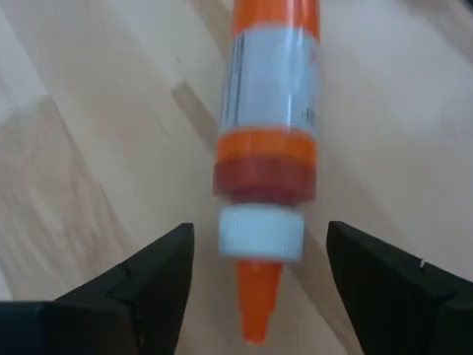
Prompt: How long is the white cap at (260, 228), measured along its longest visible side (millimeters)? No need to be exact. Spell it out.
Response: twenty-five millimetres

Prompt: Teleop here, how wide is the white cap at (260, 228) so I can set the jaws (millimeters)? No need to be exact. Spell it out.
Response: sixteen millimetres

Prompt: The white cap at (260, 228) to the bottle at (265, 168), how far (millimeters)? No need to be exact. Spell it out.
Response: eighteen millimetres

